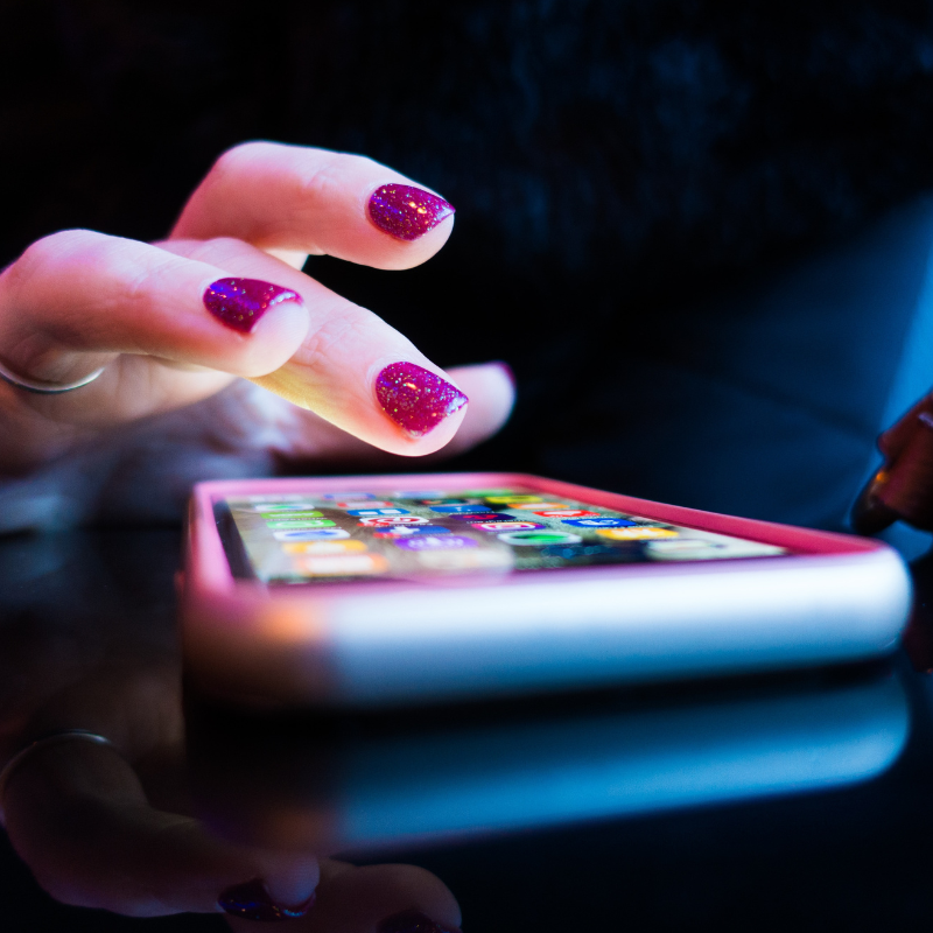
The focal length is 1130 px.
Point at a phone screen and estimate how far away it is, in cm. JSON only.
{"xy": [448, 534], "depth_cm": 13.7}
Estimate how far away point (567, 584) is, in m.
0.106
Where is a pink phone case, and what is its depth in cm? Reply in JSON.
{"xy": [531, 614], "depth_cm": 10.4}
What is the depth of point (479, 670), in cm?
10.3
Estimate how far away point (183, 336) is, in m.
0.134
